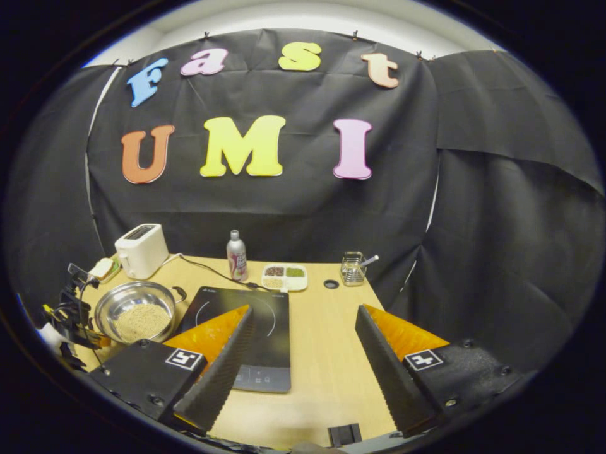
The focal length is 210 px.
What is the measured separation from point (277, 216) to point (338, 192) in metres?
0.279

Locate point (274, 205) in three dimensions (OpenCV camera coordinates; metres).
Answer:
(-0.116, -0.099, 0.836)

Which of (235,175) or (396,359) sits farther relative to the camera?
(235,175)

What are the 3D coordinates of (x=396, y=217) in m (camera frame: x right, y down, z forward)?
(0.413, -0.048, 0.842)

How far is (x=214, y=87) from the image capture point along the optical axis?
0.646 meters

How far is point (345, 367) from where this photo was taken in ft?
1.114

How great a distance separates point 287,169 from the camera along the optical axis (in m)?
0.796

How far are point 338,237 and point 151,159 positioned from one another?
0.972m

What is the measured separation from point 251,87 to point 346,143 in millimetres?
512

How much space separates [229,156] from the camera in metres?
0.763

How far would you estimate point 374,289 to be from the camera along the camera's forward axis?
0.998 m

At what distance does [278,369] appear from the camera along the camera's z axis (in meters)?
0.299

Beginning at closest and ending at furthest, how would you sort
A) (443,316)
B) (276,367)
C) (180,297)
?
(276,367) < (180,297) < (443,316)

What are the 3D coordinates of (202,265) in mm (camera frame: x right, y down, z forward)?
(-398, 173, 731)

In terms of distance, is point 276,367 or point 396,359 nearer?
point 396,359

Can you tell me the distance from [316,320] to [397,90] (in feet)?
3.606

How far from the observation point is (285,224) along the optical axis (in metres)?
0.861

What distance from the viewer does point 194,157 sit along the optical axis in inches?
29.22

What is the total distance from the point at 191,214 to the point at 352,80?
3.311ft

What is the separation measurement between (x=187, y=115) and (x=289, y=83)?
1.566 feet

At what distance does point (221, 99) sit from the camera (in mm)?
676

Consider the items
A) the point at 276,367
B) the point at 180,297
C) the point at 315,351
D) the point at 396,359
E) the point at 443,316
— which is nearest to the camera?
the point at 396,359

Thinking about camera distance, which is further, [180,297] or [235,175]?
[235,175]
